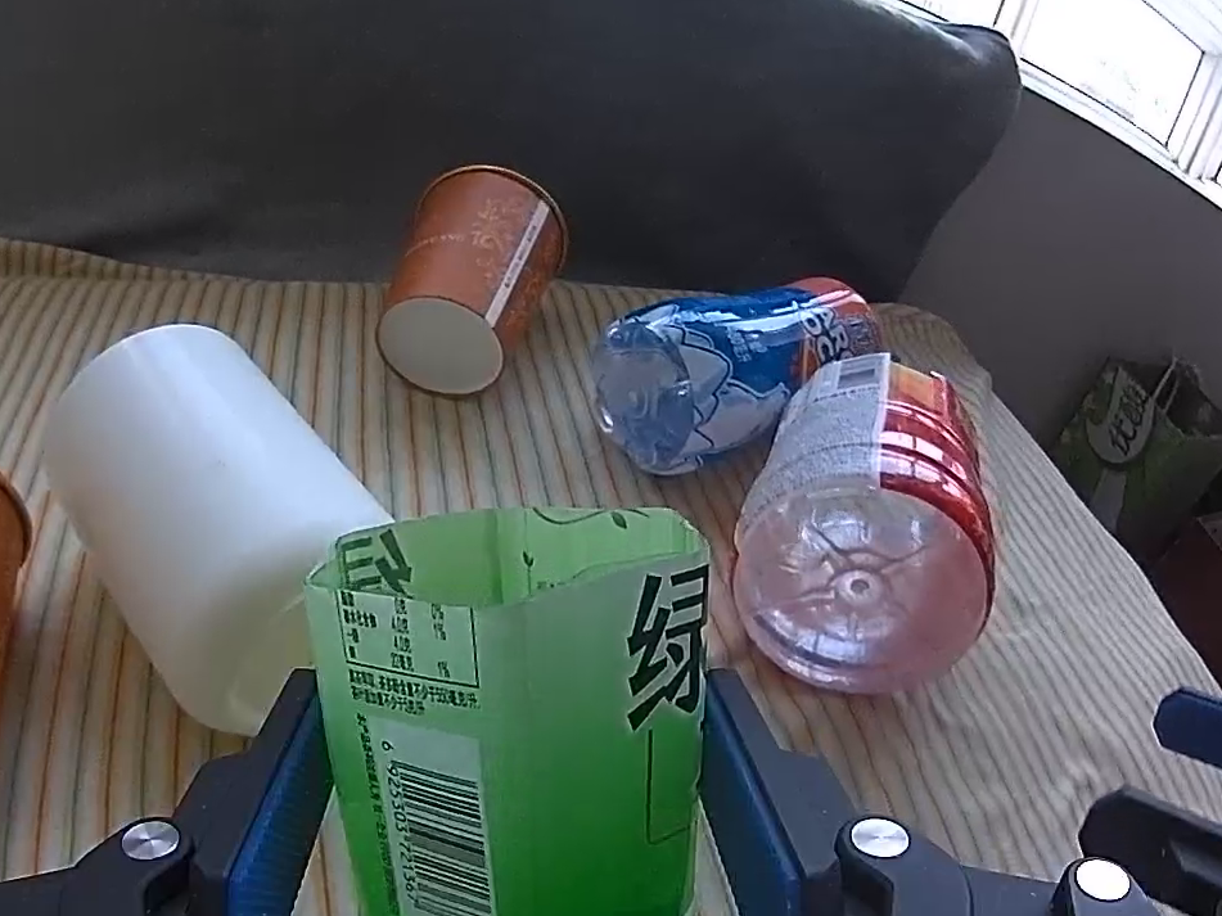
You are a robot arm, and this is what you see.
Using top-left origin pixel coordinates, which of the white cup near (203, 514) or the orange paper cup near (474, 278) has the minimum vertical coordinate?
the orange paper cup
In an unaltered print of this photo, which half, right or left, should you tell a friend to check for the white cup near (203, 514)?
left
Does the white cup near (203, 514) fail to be nearer the lens than the orange paper cup near (474, 278)?
no
If the white cup near (203, 514) were shoved to the left across the picture, would it head toward the edge or the middle?
the edge
Would the red bottle cup near (871, 555) appear on the right or left if this photo were shown unmirrored?
right
